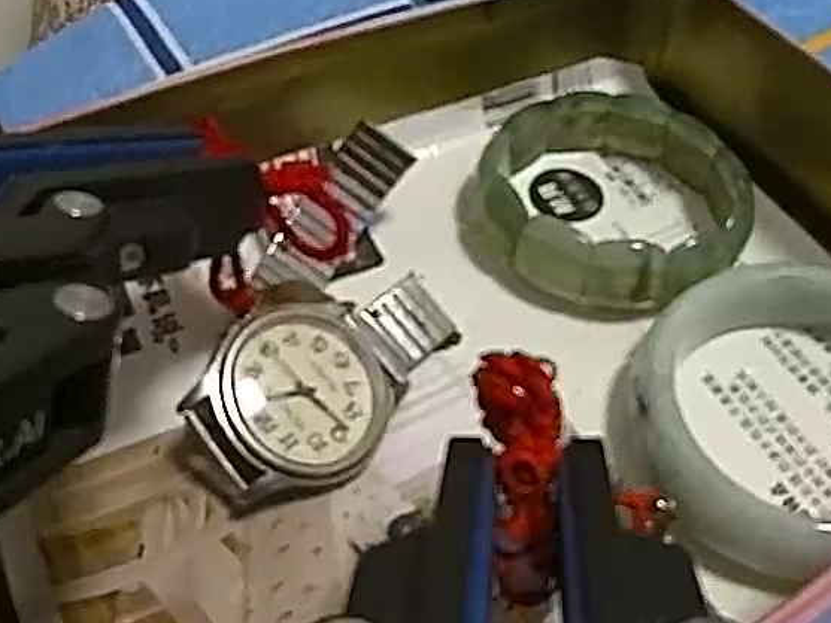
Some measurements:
> Looking at the picture, what's the actual width of the silver wristwatch? A rough figure will do.
Just about 3 cm.
> Say the depth of the silver wristwatch. A rough figure will do.
17 cm or so.
